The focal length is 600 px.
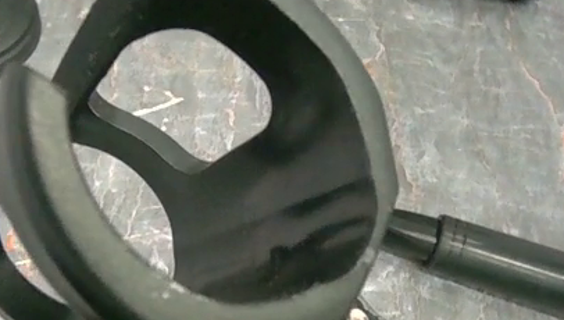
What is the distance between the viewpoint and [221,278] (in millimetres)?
119

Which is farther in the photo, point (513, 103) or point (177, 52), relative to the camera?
point (513, 103)

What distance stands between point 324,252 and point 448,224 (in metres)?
0.24

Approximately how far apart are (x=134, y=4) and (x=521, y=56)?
0.45 metres

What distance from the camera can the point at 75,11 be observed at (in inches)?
16.26

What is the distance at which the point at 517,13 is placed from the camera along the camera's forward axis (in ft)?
1.68

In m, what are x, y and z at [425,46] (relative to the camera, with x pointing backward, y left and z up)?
(-0.460, -0.108, 0.084)

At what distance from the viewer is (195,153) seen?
35.6cm

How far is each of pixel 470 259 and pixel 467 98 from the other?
15.6 cm

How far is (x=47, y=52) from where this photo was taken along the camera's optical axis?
1.263 ft

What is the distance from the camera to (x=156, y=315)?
0.07 metres

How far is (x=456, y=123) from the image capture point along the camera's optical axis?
414 millimetres

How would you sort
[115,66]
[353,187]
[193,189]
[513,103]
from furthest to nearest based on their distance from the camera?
[513,103] > [115,66] > [193,189] > [353,187]

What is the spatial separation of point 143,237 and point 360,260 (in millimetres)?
242

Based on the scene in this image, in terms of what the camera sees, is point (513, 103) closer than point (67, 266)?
No

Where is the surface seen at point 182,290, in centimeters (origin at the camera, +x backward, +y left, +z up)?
(-6.8, 1.1, -1.5)

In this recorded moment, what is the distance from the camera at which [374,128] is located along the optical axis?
98 millimetres

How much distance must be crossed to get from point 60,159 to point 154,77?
332mm

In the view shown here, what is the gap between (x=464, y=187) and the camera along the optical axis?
0.38 m

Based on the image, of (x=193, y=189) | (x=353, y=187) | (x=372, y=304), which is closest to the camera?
(x=353, y=187)

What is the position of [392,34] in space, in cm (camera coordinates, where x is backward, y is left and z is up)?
(-46.2, -8.3, 9.4)

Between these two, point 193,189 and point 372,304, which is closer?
point 193,189

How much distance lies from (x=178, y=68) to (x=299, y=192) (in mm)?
304
